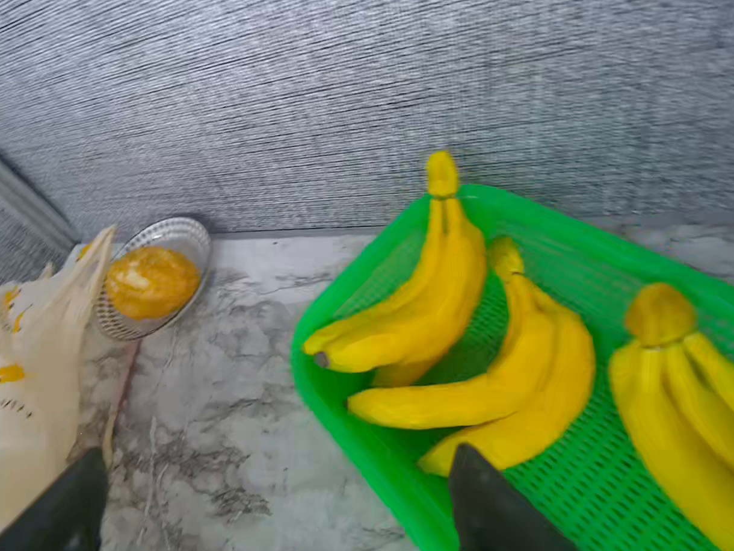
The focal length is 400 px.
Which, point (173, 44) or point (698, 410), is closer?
point (698, 410)

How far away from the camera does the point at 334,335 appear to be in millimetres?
367

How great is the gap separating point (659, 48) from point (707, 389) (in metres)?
0.240

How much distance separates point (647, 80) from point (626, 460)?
28.8 centimetres

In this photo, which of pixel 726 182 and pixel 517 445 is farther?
pixel 726 182

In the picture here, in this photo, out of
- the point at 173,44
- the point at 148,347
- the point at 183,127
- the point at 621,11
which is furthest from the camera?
the point at 148,347

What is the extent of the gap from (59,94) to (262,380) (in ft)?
1.546

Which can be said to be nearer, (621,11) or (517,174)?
(621,11)

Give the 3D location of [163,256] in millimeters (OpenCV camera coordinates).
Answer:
(-295, -26, 539)

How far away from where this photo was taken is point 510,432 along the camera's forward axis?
0.360 m

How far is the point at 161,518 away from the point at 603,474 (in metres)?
0.418

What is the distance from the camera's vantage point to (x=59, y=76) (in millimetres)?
456

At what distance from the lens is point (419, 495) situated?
328 millimetres

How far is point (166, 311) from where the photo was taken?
0.535m

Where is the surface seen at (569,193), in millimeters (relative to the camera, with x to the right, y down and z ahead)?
(213, -87, 494)

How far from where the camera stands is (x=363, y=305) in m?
0.413

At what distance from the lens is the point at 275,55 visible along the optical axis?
405mm

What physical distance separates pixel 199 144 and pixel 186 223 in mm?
146

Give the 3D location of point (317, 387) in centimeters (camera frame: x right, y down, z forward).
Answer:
(-4.7, 9.2, 36.5)

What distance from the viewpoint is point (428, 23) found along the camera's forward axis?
36.6 cm

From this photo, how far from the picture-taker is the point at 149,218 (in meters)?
0.675

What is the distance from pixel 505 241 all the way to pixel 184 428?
411 millimetres

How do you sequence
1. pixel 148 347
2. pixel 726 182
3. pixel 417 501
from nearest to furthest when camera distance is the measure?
pixel 417 501
pixel 726 182
pixel 148 347
